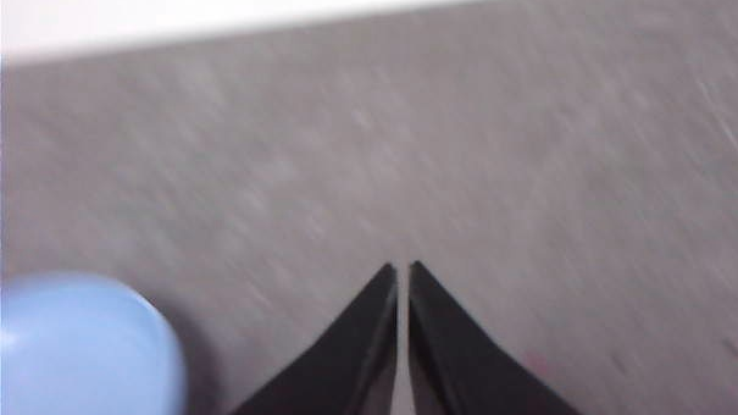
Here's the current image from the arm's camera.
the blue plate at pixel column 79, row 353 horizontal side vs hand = Left
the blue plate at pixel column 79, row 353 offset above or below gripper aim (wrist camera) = 141 mm down
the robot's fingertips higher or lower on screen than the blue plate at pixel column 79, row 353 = Higher
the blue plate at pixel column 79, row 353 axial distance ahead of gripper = 137 mm
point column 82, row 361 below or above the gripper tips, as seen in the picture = Below
